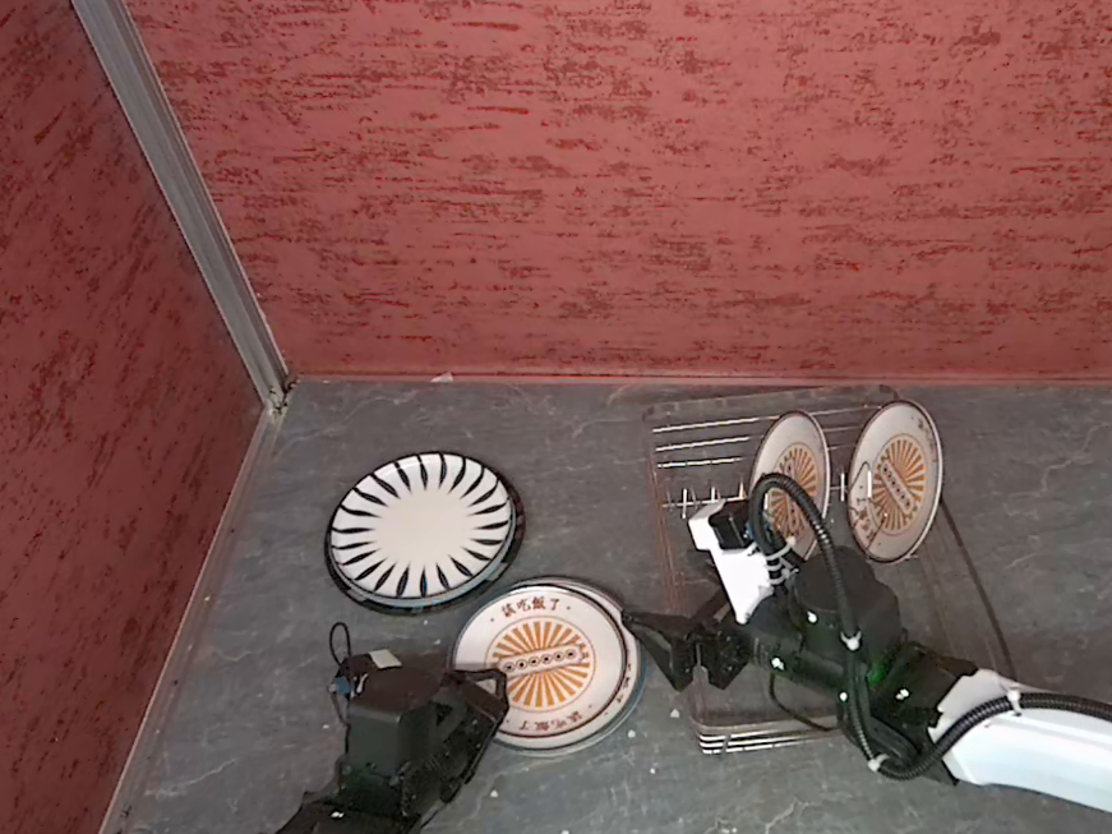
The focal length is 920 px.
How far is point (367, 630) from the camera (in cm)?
100.6
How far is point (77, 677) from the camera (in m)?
0.869
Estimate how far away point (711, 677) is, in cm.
74.0
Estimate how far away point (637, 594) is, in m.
1.037
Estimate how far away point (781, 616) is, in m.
0.729
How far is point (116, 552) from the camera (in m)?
0.943
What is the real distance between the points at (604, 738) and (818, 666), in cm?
29.4
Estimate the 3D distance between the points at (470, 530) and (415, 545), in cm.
6.3
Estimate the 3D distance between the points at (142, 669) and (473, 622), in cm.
36.0
